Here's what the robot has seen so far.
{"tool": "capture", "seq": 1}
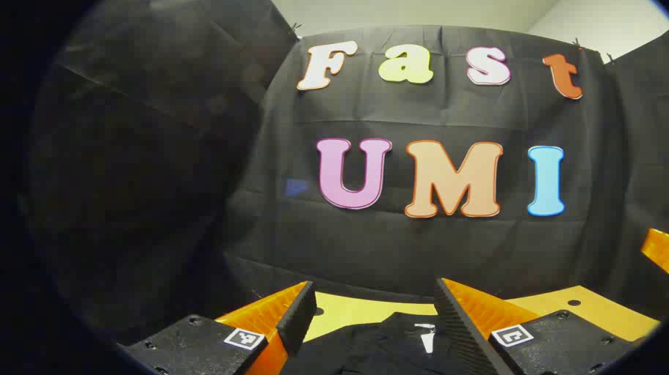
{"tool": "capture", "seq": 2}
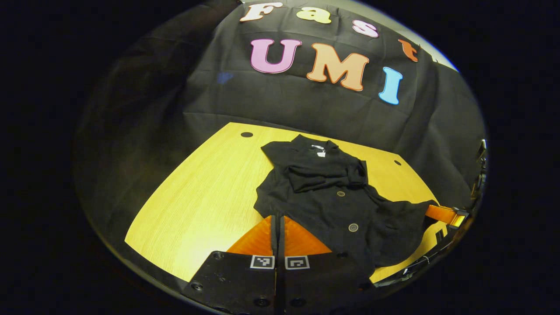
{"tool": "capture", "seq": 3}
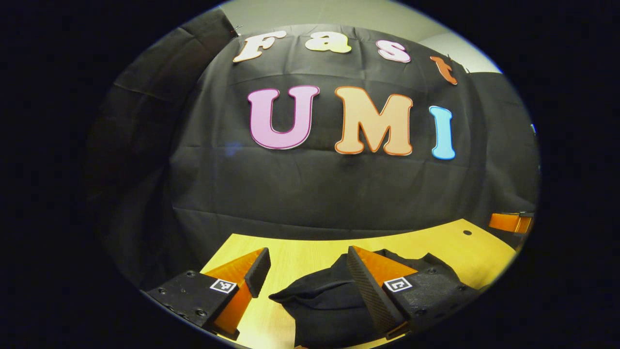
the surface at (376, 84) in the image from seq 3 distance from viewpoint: 48.3 centimeters
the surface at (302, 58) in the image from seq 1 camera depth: 102.5 centimeters
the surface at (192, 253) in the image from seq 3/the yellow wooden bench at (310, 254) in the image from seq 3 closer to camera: The yellow wooden bench at (310, 254) in the image from seq 3
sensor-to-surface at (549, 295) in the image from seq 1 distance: 44.7 centimeters
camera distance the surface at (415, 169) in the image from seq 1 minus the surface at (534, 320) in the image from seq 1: 69.7 centimeters
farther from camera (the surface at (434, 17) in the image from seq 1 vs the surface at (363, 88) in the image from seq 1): The surface at (434, 17) in the image from seq 1
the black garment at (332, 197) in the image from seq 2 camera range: 27.7 centimeters
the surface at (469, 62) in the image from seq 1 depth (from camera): 68.1 centimeters
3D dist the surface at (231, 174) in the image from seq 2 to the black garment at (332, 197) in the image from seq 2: 24.5 centimeters
